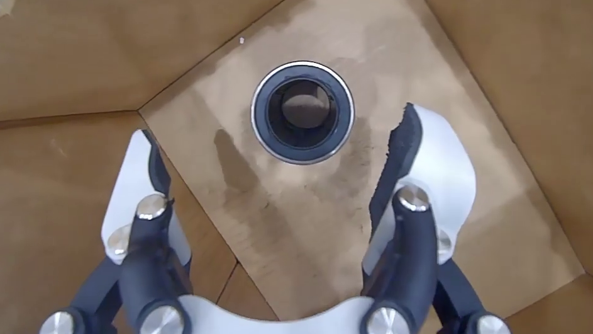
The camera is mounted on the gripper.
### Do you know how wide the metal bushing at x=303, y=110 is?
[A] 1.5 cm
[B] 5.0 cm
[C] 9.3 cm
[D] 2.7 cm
[B]

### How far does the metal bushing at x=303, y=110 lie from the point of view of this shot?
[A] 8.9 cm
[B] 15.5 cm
[B]

